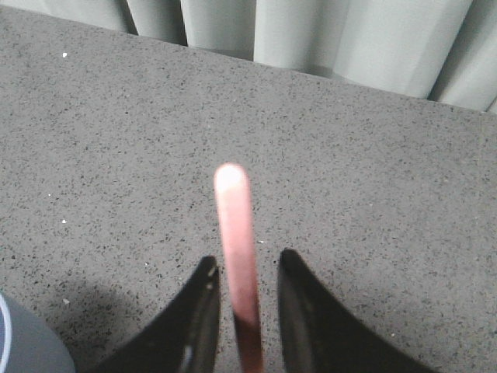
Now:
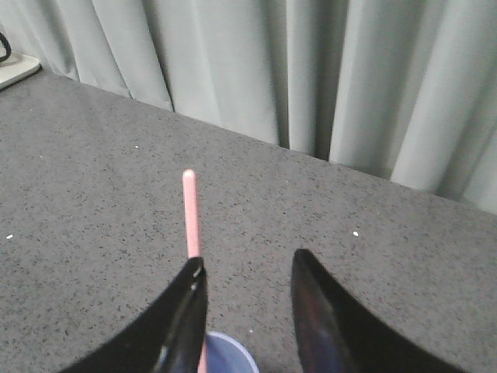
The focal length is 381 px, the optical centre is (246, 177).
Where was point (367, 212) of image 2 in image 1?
[221, 100]
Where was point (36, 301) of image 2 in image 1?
out of view
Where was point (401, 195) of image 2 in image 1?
[260, 76]
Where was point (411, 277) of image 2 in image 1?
[262, 164]
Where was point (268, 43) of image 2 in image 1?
out of view
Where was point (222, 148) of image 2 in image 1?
[50, 41]
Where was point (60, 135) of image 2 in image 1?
out of view
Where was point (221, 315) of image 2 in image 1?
[41, 240]
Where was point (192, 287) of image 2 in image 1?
on the gripper
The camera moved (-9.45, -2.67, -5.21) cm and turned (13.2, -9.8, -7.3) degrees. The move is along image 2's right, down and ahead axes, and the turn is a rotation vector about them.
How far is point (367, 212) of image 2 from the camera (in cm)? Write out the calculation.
Match in image 1: (221, 100)
Lens distortion: small
With the camera's turn undone = (221, 100) rotated by (-13.2, 9.8, 7.3) degrees = (291, 190)
Parallax in x = 291 − 367 = -76 px
Pixels from centre = 291 − 246 = 45 px
Depth = (focal length × move right − pixels from centre × move ahead) ÷ parallax = (381 × (-9.45) − 45 × (-5.21)) ÷ (-76) = (-3600.45 − (-234.45)) ÷ (-76) = -3366 ÷ (-76) = 44.3 cm
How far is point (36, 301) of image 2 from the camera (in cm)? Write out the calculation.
Match in image 1: out of view, so can't triangulate
Depth ≈ 38.5 cm
